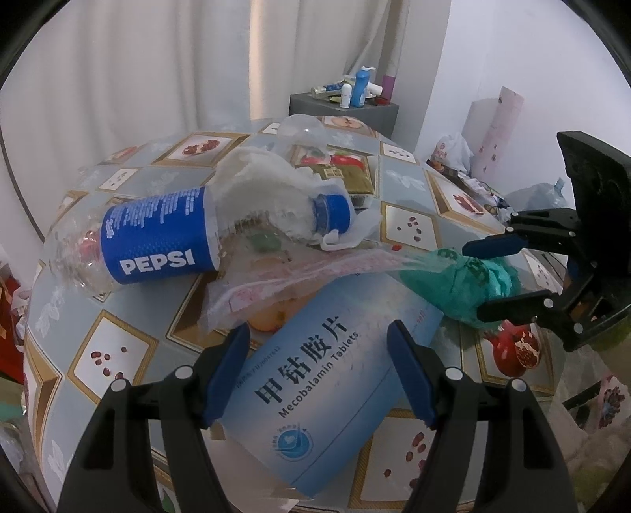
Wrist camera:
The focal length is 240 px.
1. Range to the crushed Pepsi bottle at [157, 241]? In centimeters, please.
12.6 cm
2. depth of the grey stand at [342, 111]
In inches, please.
31.1 in
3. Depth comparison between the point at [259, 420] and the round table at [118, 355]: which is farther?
The round table at [118, 355]
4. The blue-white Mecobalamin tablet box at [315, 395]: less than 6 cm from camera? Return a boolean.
False
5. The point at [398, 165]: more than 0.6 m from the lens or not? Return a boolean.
False
